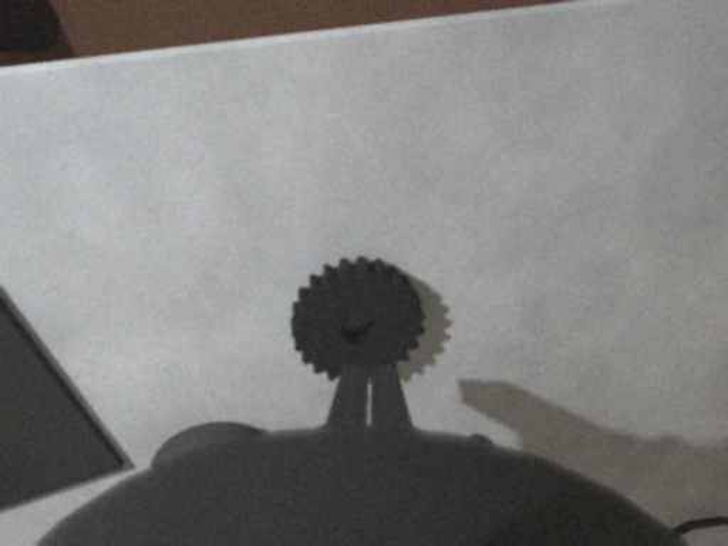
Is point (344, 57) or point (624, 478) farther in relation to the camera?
point (624, 478)

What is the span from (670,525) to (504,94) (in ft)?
0.89

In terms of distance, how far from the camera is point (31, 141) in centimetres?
12.8

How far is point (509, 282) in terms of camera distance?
0.17m

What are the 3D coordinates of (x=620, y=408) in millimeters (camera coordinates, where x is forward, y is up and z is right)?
(215, -65, 122)

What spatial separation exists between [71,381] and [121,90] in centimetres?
10.4

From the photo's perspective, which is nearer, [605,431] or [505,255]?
[505,255]

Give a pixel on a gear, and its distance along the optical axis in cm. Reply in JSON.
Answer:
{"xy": [349, 299], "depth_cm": 15.5}

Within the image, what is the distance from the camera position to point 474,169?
0.502ft

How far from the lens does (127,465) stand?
0.598ft

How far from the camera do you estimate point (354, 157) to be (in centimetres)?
14.5

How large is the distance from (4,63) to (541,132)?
0.86m

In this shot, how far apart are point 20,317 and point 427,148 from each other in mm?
145

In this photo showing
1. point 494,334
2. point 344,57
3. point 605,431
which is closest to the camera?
point 344,57

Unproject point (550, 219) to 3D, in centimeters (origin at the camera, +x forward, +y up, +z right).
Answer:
(16.6, 2.0, 6.9)

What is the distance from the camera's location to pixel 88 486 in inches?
7.23

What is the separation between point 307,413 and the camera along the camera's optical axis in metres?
0.19

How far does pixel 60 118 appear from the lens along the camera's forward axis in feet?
0.42
